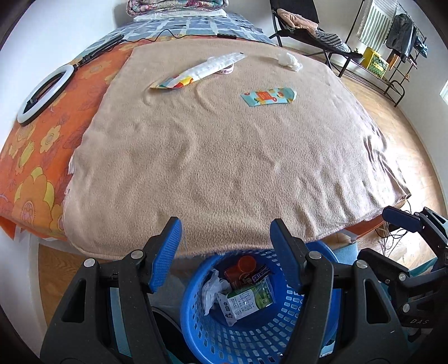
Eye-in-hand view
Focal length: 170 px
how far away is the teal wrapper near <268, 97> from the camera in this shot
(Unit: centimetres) Close to 25.6 centimetres.
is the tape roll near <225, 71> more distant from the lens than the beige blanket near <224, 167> yep
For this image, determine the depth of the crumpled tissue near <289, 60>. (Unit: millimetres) I'd say 330 millimetres.
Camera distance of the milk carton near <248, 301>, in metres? Approximately 0.313 metres.
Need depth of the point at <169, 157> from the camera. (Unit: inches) 7.3 inches, roughly.
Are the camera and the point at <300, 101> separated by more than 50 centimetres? nope
